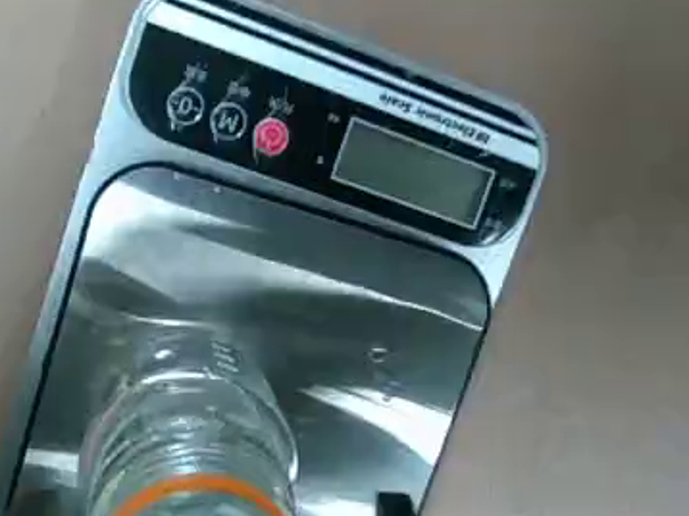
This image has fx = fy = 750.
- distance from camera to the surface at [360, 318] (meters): 0.25
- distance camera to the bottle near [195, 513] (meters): 0.15
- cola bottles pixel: Not in frame
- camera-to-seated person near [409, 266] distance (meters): Not visible
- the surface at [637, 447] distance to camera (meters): 0.31
